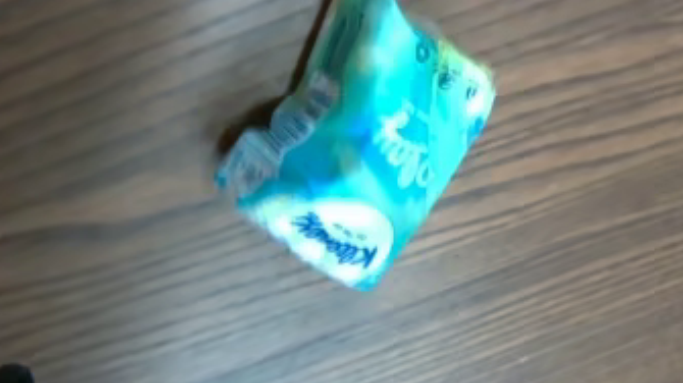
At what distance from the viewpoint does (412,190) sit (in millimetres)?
173

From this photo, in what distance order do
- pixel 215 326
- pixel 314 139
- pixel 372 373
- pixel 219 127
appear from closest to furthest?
1. pixel 314 139
2. pixel 219 127
3. pixel 215 326
4. pixel 372 373

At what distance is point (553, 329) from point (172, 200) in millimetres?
151

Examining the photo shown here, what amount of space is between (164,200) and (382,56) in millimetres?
79

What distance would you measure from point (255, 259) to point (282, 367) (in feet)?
0.139

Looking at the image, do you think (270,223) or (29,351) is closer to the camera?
(270,223)

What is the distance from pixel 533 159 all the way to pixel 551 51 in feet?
0.121

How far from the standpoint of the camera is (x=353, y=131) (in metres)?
0.162

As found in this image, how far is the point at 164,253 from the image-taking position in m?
0.201

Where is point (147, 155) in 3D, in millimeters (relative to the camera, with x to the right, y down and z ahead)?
(-53, -10, 189)

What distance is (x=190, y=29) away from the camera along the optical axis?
0.179m

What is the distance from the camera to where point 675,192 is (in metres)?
0.243

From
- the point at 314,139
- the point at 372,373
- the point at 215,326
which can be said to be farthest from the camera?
the point at 372,373

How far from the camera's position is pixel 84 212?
0.191 m

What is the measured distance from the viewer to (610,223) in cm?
24.0

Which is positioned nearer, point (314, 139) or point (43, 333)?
point (314, 139)

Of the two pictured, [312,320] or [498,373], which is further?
[498,373]

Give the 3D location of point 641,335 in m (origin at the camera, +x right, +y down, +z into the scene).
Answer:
(0.124, 0.059, 0.266)

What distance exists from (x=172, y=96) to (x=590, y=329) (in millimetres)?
181

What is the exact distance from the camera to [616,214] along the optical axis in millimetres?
239

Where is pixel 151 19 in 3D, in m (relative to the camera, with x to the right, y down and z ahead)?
(-0.049, -0.045, 0.176)

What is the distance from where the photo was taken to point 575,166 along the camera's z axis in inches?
8.90

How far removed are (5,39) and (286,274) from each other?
102mm
